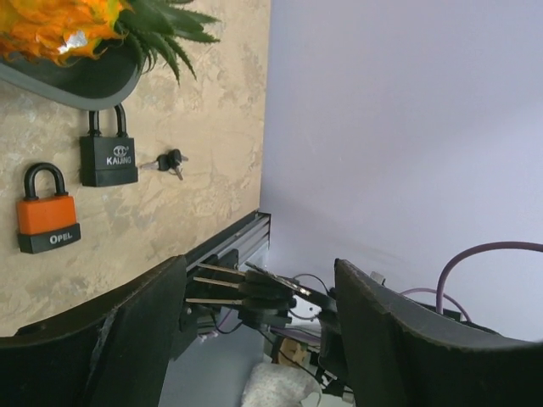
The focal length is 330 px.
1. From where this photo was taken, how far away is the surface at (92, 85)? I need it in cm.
27.0 centimetres
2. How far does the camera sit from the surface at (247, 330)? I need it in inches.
31.8 inches
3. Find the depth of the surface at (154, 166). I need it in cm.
41.2 centimetres
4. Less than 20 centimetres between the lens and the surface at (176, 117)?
no
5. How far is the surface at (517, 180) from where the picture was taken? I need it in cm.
64.2 centimetres
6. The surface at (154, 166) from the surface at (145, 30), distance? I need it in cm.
19.2 centimetres
